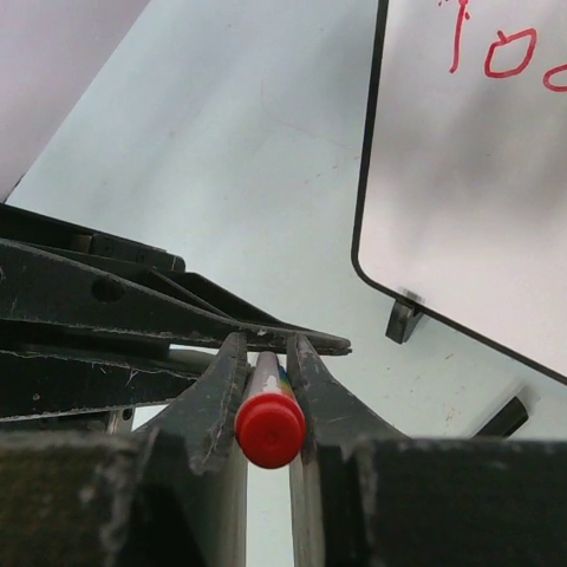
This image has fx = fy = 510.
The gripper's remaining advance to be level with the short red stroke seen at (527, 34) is 0.140 m.
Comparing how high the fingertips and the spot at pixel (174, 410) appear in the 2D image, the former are higher.
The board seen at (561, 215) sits 0.177 m from the gripper's fingertips.
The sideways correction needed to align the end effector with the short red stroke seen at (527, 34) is 0.110 m right.
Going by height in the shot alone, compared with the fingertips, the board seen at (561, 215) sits higher.
